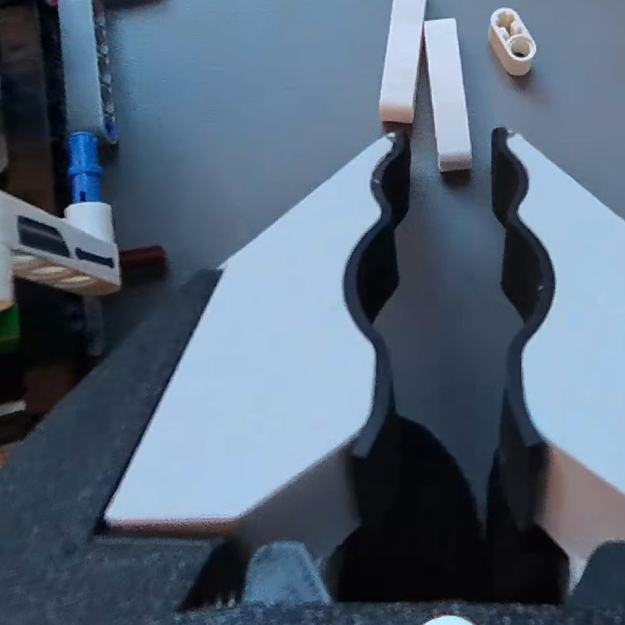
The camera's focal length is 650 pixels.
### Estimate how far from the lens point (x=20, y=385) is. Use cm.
It's roughly 14.6 cm from the lens.

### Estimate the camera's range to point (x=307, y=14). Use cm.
Maybe 16.2 cm.

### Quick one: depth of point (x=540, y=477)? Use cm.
Close to 7.2 cm.

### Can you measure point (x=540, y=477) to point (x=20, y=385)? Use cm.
Straight line: 10.9 cm.

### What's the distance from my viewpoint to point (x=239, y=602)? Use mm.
72 mm from the camera.

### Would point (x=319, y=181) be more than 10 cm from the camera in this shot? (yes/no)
yes

